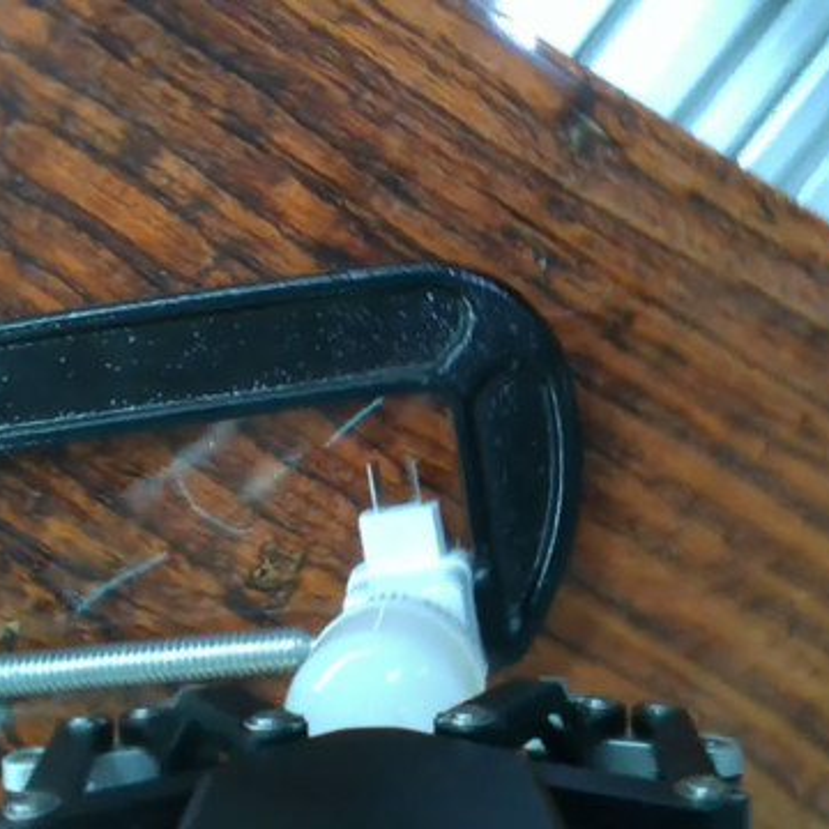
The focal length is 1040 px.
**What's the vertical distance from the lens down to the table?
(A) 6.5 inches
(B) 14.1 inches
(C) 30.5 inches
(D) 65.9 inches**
B

